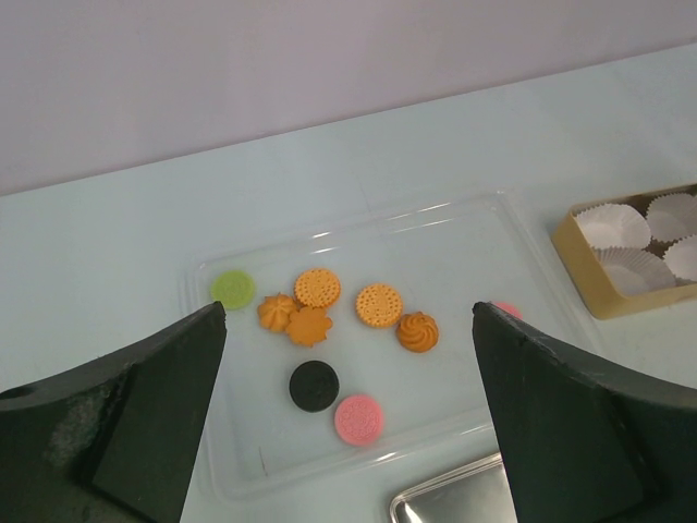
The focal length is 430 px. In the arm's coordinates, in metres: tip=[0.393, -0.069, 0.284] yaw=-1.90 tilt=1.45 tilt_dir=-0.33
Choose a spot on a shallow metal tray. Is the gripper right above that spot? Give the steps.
Shallow metal tray: at (473, 493)
Where the gripper would land: (353, 448)
Offset right in the picture: about 0.102 m
Offset up in the picture: about -0.036 m
Picture right, in the arm's axes = (cos(yaw), sin(yaw)) = (cos(-1.90), sin(-1.90)) = (-0.323, -0.946)
Picture up, in the arm's axes = (-sin(yaw), cos(yaw)) = (0.946, -0.323)
Move = offset right * picture right + offset up * picture up = 0.102 * (-0.323, -0.946) + (-0.036) * (0.946, -0.323) = (-0.067, -0.085) m
Target = tip + move = (0.393, -0.069) + (-0.067, -0.085) = (0.326, -0.154) m
Length of the move = sqrt((-0.067)^2 + (-0.085)^2) = 0.108 m
Lined up (within 0.02 m)? 0.108 >= 0.02, so no
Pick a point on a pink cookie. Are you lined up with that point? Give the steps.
Pink cookie: at (359, 420)
Where the gripper would land: (353, 448)
Offset right in the picture: about 0.006 m
Offset up in the picture: about 0.022 m
Picture right, in the arm's axes = (cos(yaw), sin(yaw)) = (cos(-1.90), sin(-1.90)) = (-0.323, -0.946)
Picture up, in the arm's axes = (-sin(yaw), cos(yaw)) = (0.946, -0.323)
Move = offset right * picture right + offset up * picture up = 0.006 * (-0.323, -0.946) + 0.022 * (0.946, -0.323) = (0.019, -0.013) m
Target = tip + move = (0.393, -0.069) + (0.019, -0.013) = (0.412, -0.082) m
Length of the move = sqrt(0.019^2 + (-0.013)^2) = 0.023 m
Lined up (within 0.02 m)? 0.023 >= 0.02, so no
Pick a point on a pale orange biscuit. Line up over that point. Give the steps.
Pale orange biscuit: at (378, 302)
Where the gripper would land: (353, 448)
Offset right in the picture: about 0.026 m
Offset up in the picture: about 0.136 m
Picture right, in the arm's axes = (cos(yaw), sin(yaw)) = (cos(-1.90), sin(-1.90)) = (-0.323, -0.946)
Picture up, in the arm's axes = (-sin(yaw), cos(yaw)) = (0.946, -0.323)
Move = offset right * picture right + offset up * picture up = 0.026 * (-0.323, -0.946) + 0.136 * (0.946, -0.323) = (0.120, -0.069) m
Target = tip + move = (0.393, -0.069) + (0.120, -0.069) = (0.513, -0.138) m
Length of the move = sqrt(0.120^2 + (-0.069)^2) = 0.138 m
Lined up already (within 0.02 m)? 0.138 >= 0.02, so no
